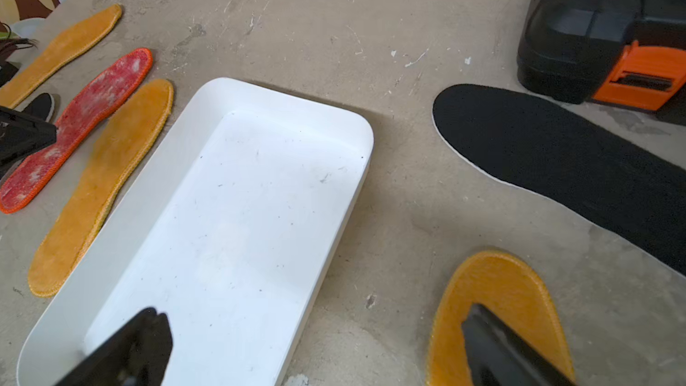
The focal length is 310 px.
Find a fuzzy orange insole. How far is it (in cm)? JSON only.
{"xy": [109, 89], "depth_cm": 40.1}
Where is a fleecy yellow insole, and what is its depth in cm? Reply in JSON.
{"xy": [133, 128], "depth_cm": 35.6}
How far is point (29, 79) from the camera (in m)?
0.460
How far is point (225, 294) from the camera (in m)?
0.246
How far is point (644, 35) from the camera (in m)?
0.191
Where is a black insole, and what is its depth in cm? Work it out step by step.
Pixel: (515, 133)
Endpoints: (586, 218), (627, 141)
Apparent size = √((627 − 586)² + (218 − 141)²) = 87 px
Actual size ≈ 6.4 cm
Depth = focal length × actual size / apparent size = 310 × 6.4 / 87 = 22.8 cm
